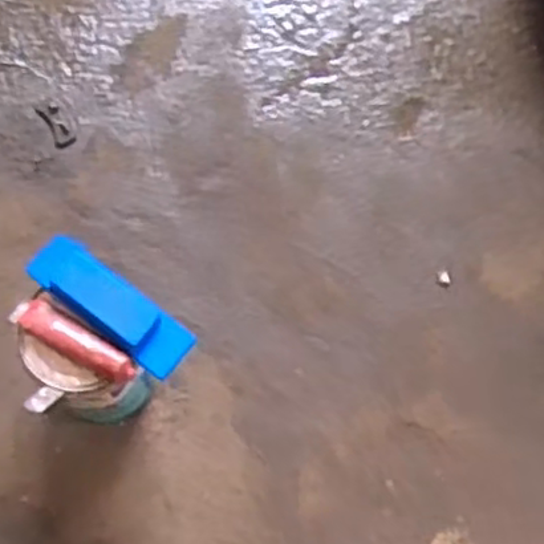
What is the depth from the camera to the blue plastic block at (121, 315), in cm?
106.6
